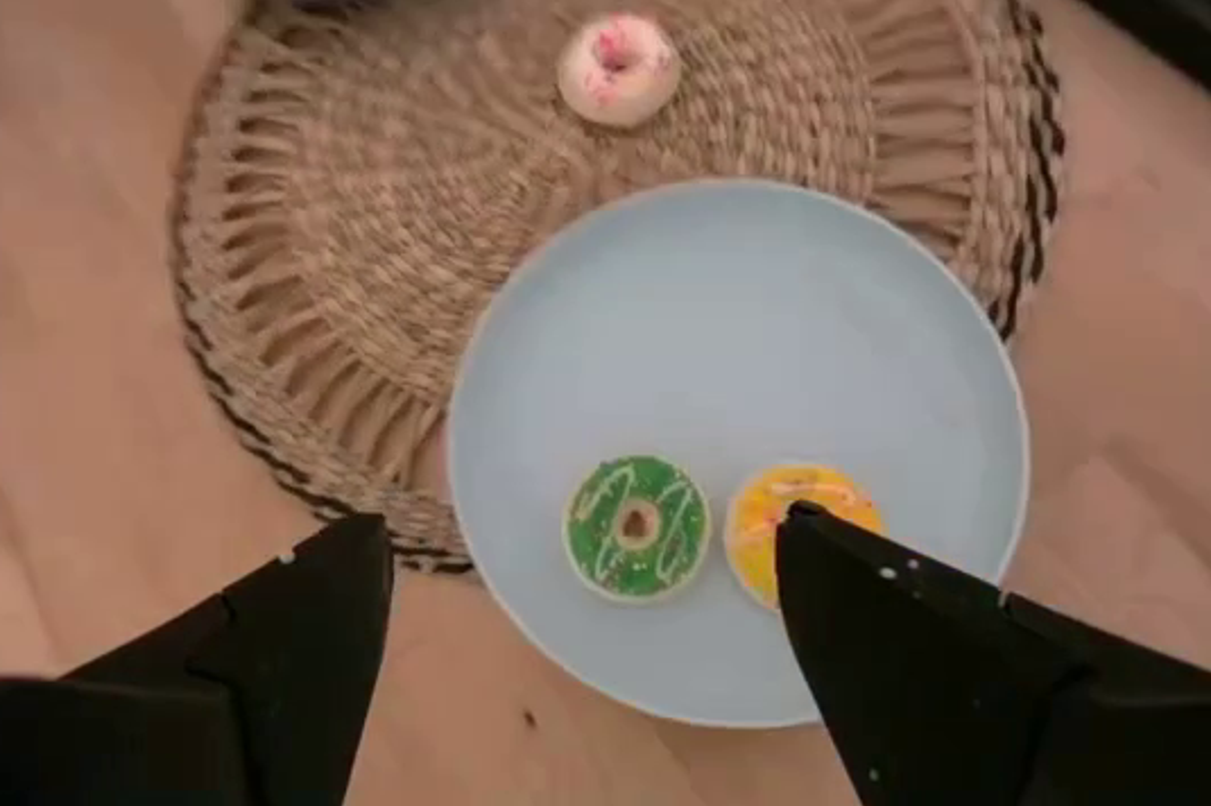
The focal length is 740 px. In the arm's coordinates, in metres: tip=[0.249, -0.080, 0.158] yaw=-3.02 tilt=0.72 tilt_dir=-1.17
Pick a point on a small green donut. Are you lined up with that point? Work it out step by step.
Small green donut: at (634, 530)
Spot straight below the gripper: (647, 595)
Gap right in the picture ≈ -0.003 m
Gap up in the picture ≈ 0.020 m
Picture right, in the arm's axes = (cos(yaw), sin(yaw)) = (cos(-3.02), sin(-3.02)) = (-0.993, -0.121)
Picture up, in the arm's axes = (-sin(yaw), cos(yaw)) = (0.121, -0.993)
Move = gap right × picture right + gap up × picture up = -0.003 × (-0.993, -0.121) + 0.020 × (0.121, -0.993) = (0.005, -0.019) m
Goal = tip + move = (0.249, -0.080) + (0.005, -0.019) = (0.254, -0.099) m
Length of the move = √(0.005² + (-0.019)²) = 0.01965 m
Lined up (within 0.02 m)? 0.01965 < 0.02, so yes
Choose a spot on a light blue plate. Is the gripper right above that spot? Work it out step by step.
Light blue plate: at (736, 311)
Spot straight below the gripper: (647, 595)
Gap right in the picture ≈ 0.038 m
Gap up in the picture ≈ 0.101 m
Picture right, in the arm's axes = (cos(yaw), sin(yaw)) = (cos(-3.02), sin(-3.02)) = (-0.993, -0.121)
Picture up, in the arm's axes = (-sin(yaw), cos(yaw)) = (0.121, -0.993)
Move = gap right × picture right + gap up × picture up = 0.038 × (-0.993, -0.121) + 0.101 × (0.121, -0.993) = (-0.026, -0.105) m
Goal = tip + move = (0.249, -0.080) + (-0.026, -0.105) = (0.223, -0.185) m
Length of the move = √((-0.026)² + (-0.105)²) = 0.108 m
Lined up (within 0.02 m)? 0.108 ≥ 0.02, so no
